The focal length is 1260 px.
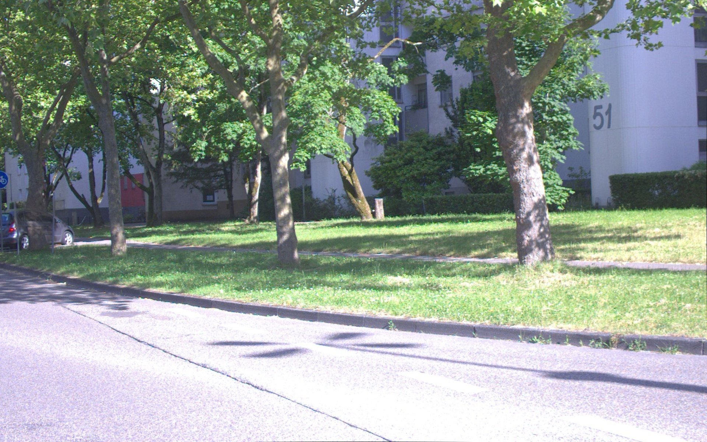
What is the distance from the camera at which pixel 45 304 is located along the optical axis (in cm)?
2052

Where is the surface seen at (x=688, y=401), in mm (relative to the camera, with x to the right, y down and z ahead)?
(2517, 1372, 9406)

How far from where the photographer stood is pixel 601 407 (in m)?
9.16

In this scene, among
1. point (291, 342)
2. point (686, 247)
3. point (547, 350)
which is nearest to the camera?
point (547, 350)

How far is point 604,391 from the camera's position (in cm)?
1002

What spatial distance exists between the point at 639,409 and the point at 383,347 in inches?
180

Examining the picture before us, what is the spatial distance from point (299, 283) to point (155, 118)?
168 ft

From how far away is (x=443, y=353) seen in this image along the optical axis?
41.8 feet

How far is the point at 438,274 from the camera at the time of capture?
2167 centimetres

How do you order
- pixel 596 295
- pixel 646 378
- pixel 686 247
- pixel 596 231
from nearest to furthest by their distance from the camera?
1. pixel 646 378
2. pixel 596 295
3. pixel 686 247
4. pixel 596 231

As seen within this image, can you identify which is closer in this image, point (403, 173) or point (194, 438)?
point (194, 438)

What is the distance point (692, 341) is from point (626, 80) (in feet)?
104

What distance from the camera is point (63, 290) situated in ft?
77.4

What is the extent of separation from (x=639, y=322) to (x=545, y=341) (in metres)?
1.02

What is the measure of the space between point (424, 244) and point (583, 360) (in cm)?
1975

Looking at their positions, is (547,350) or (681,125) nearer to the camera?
(547,350)

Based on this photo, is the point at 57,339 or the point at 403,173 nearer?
the point at 57,339

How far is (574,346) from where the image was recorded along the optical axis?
13.1m

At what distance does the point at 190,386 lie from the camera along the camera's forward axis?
10.9 metres

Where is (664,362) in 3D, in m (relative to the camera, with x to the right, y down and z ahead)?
(2.89, 1.34, 11.64)

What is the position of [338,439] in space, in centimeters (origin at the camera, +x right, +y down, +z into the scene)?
(-8, 144, 822)

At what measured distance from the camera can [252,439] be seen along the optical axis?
8.28 metres

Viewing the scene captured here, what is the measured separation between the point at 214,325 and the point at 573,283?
570 centimetres
